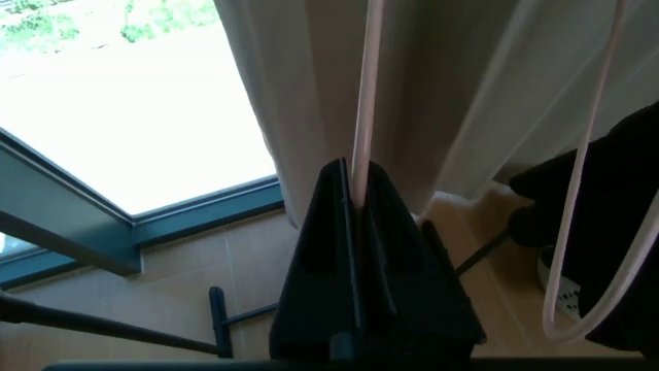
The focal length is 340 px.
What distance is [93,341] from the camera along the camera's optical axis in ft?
3.578

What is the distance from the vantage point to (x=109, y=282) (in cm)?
118.3

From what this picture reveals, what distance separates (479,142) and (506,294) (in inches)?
20.98

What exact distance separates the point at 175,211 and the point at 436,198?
97.1 cm

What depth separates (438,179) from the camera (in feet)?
3.168

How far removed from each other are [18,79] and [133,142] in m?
0.271

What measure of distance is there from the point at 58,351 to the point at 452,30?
1.437 meters

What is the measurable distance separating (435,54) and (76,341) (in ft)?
4.432

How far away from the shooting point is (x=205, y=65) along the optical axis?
0.759 metres

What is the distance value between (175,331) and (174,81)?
0.798 meters

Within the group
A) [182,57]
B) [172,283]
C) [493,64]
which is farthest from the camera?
[172,283]

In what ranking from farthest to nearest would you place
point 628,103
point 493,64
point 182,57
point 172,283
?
1. point 172,283
2. point 628,103
3. point 182,57
4. point 493,64

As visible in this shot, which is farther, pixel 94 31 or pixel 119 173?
pixel 119 173

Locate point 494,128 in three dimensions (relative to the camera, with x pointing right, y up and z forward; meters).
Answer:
(0.445, 0.152, 0.887)

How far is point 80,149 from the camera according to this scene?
0.885 meters

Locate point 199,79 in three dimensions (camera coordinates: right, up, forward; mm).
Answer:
(-300, 250, 791)

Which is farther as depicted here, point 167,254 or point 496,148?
point 167,254

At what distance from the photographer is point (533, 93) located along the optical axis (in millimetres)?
761

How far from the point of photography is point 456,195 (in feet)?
4.054

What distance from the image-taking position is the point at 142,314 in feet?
3.695

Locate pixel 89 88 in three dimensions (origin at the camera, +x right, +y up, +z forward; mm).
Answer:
(-523, 215, 735)

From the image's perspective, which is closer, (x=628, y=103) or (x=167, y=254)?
(x=628, y=103)

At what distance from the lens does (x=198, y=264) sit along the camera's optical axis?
1193 millimetres
